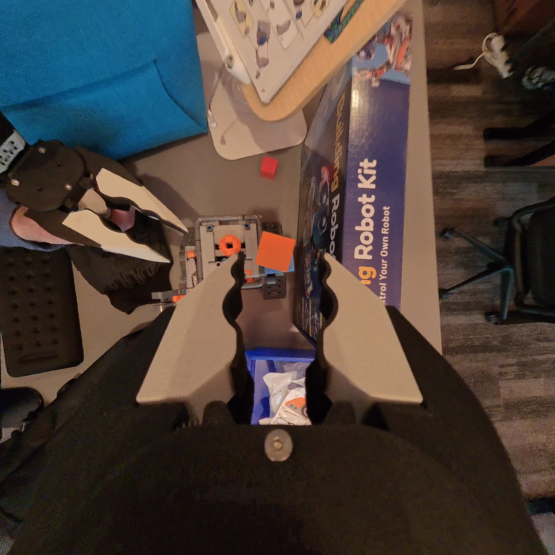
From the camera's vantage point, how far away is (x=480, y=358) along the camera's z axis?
154.7 centimetres

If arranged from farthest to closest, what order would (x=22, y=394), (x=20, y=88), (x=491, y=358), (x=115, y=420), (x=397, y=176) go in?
(x=491, y=358) → (x=22, y=394) → (x=20, y=88) → (x=397, y=176) → (x=115, y=420)

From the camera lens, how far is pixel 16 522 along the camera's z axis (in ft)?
1.000

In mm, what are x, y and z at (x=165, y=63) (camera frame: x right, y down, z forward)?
(-132, -253, 288)

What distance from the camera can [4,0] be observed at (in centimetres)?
18.7

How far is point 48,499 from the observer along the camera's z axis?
0.046m

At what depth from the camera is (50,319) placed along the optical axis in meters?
0.390

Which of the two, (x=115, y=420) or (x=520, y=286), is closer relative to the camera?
(x=115, y=420)

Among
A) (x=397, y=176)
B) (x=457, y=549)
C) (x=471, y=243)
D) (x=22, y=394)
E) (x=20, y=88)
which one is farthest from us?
(x=471, y=243)

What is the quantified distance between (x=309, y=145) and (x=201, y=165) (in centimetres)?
19.3

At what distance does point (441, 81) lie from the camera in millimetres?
1576

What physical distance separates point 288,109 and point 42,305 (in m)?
0.461

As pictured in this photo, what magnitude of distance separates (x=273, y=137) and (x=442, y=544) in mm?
494

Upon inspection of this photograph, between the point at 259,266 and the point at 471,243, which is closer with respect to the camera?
the point at 259,266

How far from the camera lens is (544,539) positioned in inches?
60.26

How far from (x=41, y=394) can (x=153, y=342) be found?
1.671 feet

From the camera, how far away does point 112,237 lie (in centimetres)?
25.3

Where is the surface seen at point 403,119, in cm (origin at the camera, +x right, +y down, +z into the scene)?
(11.3, -14.2, 21.5)

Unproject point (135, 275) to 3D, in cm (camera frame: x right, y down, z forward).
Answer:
(-23.0, -0.5, 39.7)

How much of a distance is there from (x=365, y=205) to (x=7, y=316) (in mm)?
535

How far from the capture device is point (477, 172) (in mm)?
1577

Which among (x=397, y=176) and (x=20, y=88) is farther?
(x=20, y=88)

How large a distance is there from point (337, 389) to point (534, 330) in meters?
2.281
